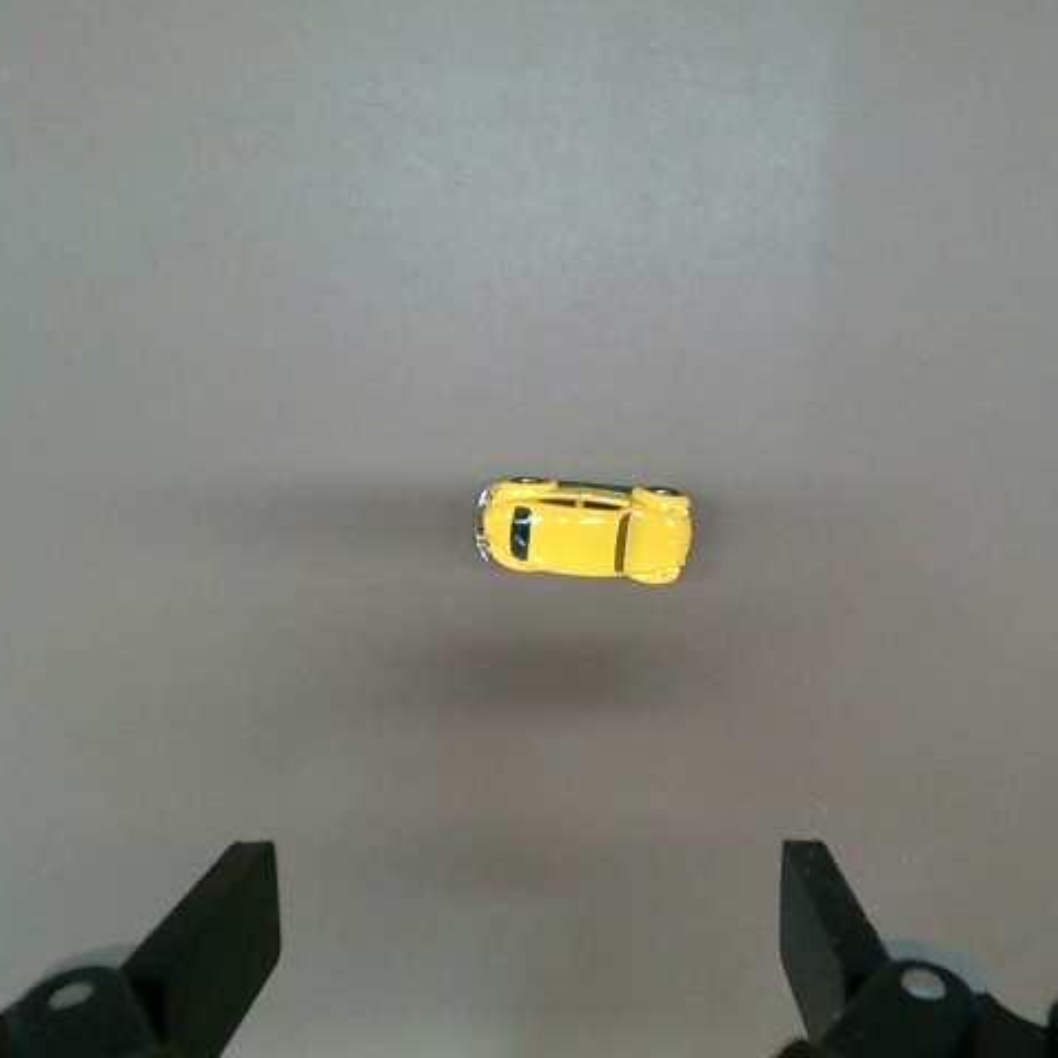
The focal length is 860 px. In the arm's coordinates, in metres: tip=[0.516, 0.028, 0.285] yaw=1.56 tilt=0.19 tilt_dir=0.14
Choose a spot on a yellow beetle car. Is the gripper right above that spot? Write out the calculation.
Yellow beetle car: pixel (537, 526)
Spot straight below the gripper: (548, 519)
Error right in the image ≈ -0.005 m
Error up in the image ≈ -0.004 m
Image right, in the arm's axes = (cos(yaw), sin(yaw)) = (cos(1.56), sin(1.56)) = (0.011, 1.000)
Image up, in the arm's axes = (-sin(yaw), cos(yaw)) = (-1.000, 0.011)
Move = error right × image right + error up × image up = -0.005 × (0.011, 1.000) + (-0.004) × (-1.000, 0.011) = (0.004, -0.005) m
Target = tip + move = (0.516, 0.028) + (0.004, -0.005) = (0.520, 0.023) m
Distance to move = √(0.004² + (-0.005)²) = 0.006 m
Lined up (within 0.02 m)? 0.006 < 0.02, so yes
